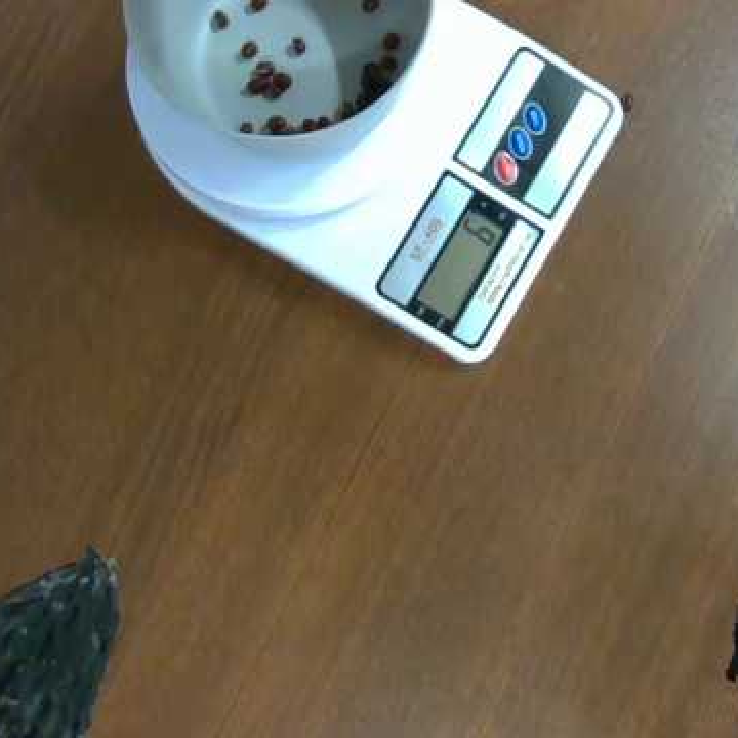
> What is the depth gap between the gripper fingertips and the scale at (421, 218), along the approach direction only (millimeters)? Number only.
240
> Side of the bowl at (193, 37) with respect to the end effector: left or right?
left
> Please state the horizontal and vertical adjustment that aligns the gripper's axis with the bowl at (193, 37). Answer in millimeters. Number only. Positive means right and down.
-107, -76
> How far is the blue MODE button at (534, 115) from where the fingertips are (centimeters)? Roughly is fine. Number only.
28
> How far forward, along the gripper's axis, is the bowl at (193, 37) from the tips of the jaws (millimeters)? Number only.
254
